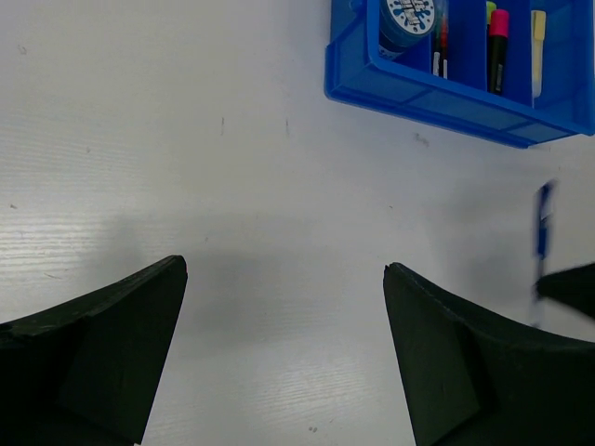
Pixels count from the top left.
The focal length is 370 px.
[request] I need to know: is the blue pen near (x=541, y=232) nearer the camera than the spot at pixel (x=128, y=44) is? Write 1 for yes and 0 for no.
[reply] 0
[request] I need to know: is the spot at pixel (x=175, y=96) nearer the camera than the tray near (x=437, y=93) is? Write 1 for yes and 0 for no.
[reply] 1
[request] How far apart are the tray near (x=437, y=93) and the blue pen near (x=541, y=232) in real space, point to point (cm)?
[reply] 30.9 centimeters
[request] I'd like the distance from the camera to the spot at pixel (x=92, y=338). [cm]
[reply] 8.4 centimeters
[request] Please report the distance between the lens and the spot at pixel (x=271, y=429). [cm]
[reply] 33.4 centimeters
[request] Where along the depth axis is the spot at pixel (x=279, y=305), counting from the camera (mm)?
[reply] 344 millimeters
